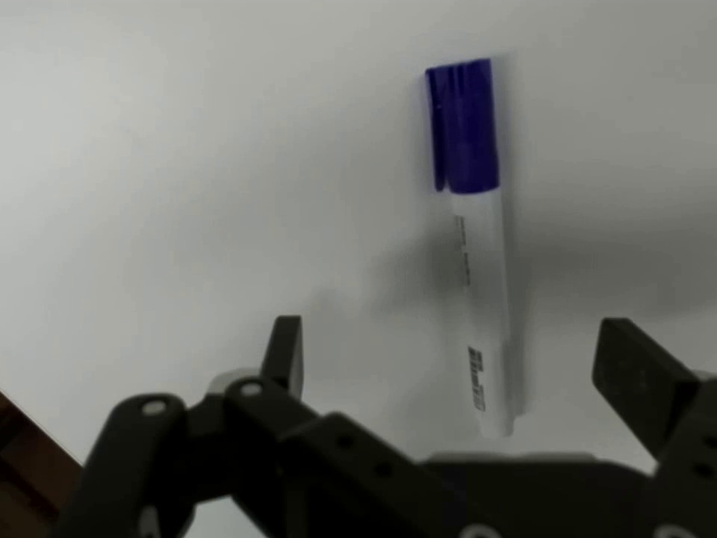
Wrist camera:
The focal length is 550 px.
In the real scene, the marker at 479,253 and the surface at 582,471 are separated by 91 mm, point to point.
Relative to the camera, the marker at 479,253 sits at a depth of 177 mm.
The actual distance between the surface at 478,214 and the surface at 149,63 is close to 113 mm.
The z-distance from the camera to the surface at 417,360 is 208 mm.
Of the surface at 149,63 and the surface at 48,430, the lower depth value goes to the surface at 149,63.
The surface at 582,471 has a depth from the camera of 94 mm.
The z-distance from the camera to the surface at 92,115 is 179 mm.
